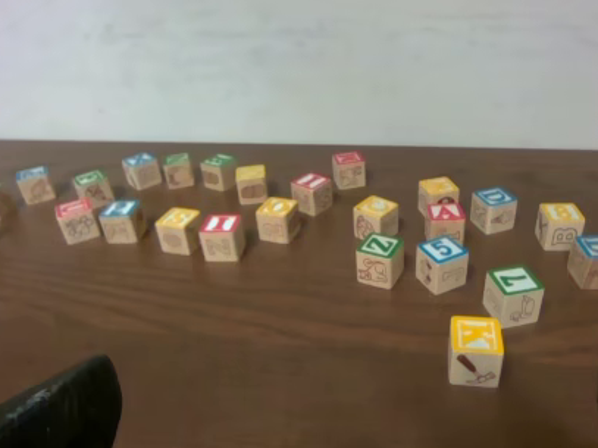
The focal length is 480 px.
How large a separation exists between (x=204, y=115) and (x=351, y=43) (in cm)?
22.0

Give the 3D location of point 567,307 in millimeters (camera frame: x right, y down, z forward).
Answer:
(198, 62, 331)

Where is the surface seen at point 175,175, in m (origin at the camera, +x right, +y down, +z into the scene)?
(-0.135, -0.054, 0.547)

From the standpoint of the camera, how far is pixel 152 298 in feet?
1.280

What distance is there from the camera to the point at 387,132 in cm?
60.8

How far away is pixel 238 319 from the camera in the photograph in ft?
1.172

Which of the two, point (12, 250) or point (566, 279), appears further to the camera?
point (12, 250)

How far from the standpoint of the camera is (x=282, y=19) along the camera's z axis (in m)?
0.567

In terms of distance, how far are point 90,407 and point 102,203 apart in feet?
1.579

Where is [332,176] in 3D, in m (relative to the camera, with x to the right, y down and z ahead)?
(0.040, -0.053, 0.542)

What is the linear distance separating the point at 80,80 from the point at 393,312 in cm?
55.1

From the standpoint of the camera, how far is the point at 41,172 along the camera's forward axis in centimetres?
55.2

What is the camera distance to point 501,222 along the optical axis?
0.416 m

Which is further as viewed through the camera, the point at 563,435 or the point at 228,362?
the point at 228,362

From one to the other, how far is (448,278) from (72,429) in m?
0.309

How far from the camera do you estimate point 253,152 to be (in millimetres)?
631

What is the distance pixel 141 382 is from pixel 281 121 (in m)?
0.401

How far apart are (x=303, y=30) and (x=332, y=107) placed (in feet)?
0.325

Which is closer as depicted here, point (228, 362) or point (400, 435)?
point (400, 435)

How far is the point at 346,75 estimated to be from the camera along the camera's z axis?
0.583 meters

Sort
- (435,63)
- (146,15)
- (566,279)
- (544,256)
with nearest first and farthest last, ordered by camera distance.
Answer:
(566,279) < (544,256) < (435,63) < (146,15)

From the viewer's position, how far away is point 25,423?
74 millimetres

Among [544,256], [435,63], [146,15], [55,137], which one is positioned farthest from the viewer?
[55,137]
